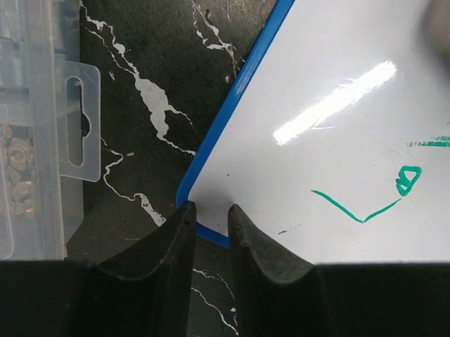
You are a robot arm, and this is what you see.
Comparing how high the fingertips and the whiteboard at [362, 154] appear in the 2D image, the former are lower.
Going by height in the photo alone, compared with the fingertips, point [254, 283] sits lower.
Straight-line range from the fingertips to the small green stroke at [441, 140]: 0.11 m.
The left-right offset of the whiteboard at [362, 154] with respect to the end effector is 0.07 m to the right.
